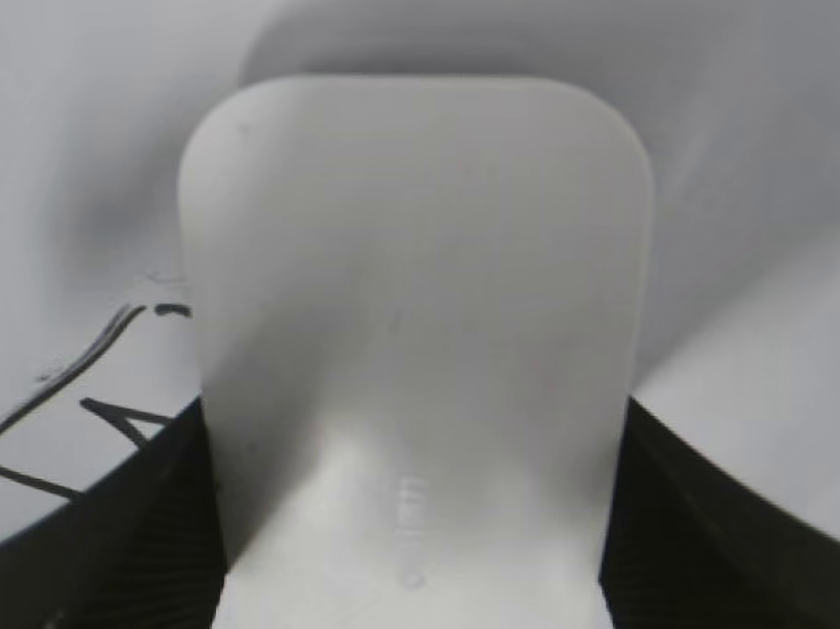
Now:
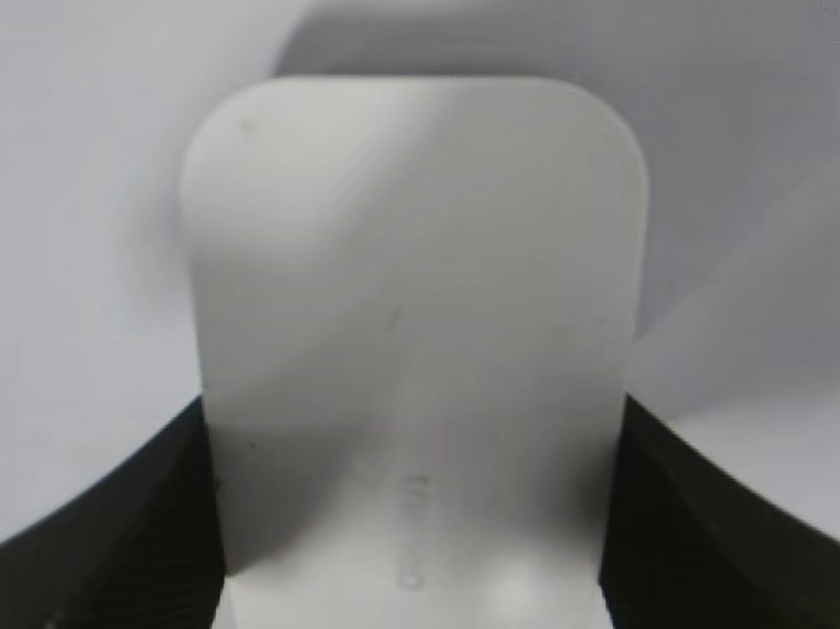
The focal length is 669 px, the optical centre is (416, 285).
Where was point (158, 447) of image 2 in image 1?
on the gripper
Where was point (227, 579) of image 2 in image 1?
on the gripper
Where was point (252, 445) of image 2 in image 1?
moved
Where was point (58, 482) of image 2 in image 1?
out of view
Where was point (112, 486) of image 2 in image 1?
on the gripper
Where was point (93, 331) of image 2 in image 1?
out of view
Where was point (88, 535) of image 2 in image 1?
on the gripper
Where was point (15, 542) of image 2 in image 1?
on the gripper
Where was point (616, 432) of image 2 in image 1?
on the gripper
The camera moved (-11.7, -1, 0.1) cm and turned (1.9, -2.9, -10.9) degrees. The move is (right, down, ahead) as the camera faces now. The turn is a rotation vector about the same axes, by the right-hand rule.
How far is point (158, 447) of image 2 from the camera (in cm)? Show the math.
In image 1: it moves with the camera, so can't triangulate
Estimated depth ≈ 9.4 cm
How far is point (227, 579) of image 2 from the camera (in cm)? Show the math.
In image 1: it moves with the camera, so can't triangulate
Estimated depth ≈ 10.8 cm
